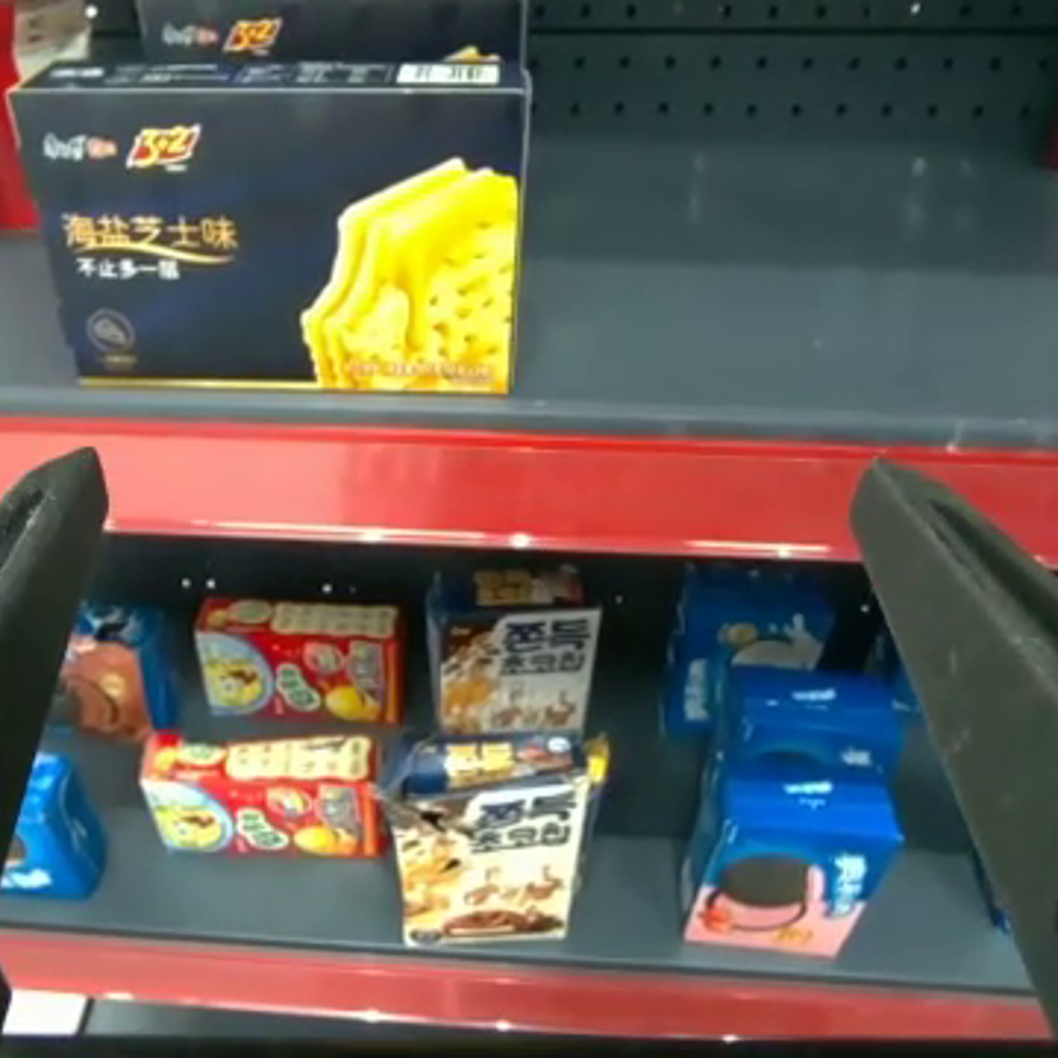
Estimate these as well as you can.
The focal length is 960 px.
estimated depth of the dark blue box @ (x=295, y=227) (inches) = 12.4
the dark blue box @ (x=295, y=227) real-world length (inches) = 6.3
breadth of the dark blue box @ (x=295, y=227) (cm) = 10.5
